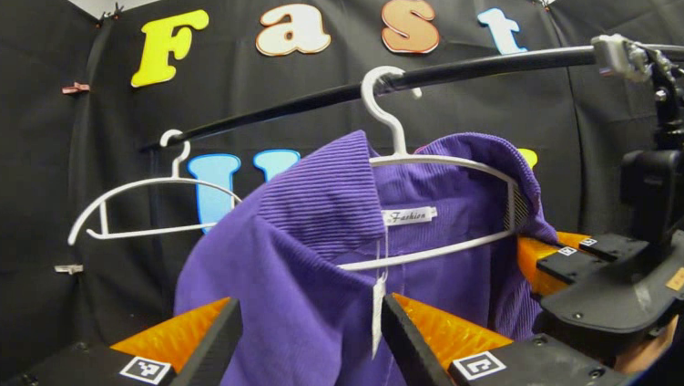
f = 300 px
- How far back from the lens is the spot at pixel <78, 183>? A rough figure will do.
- Approximately 69 cm.
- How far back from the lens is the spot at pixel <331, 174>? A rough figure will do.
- Approximately 22 cm.
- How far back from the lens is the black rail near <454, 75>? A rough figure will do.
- Approximately 22 cm.
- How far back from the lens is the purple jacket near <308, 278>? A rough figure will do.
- Approximately 22 cm.
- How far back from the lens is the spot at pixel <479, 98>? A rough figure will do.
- Approximately 81 cm.
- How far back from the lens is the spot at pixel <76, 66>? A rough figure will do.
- Approximately 64 cm.
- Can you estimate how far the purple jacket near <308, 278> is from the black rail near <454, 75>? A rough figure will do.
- Roughly 23 cm in a straight line.
